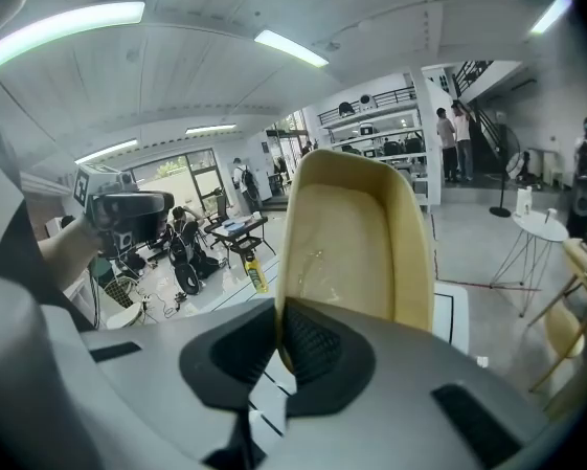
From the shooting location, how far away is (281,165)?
575.9cm

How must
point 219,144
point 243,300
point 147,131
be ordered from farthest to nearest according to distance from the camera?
point 219,144 → point 147,131 → point 243,300

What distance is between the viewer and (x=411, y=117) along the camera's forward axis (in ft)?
16.863

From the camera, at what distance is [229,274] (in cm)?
218.5

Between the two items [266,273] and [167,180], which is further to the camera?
[167,180]

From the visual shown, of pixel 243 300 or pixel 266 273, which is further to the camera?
pixel 266 273

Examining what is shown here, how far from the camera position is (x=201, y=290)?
6.416 ft

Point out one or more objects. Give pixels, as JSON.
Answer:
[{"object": "tan container", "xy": [360, 238]}]

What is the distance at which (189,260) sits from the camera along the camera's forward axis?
184.1 centimetres

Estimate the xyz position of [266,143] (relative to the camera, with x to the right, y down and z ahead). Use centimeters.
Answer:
(-98.9, -340.6, 526.8)

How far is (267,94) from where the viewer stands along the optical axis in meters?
2.423

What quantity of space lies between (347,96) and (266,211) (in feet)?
22.258

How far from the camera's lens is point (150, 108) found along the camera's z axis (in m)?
1.415

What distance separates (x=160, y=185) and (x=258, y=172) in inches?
125.85

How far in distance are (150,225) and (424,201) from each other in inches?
134.00

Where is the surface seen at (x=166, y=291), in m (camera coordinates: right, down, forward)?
(-1.984, 0.952, 2.023)

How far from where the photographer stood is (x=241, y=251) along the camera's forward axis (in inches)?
74.99

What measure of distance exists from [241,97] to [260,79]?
632 millimetres
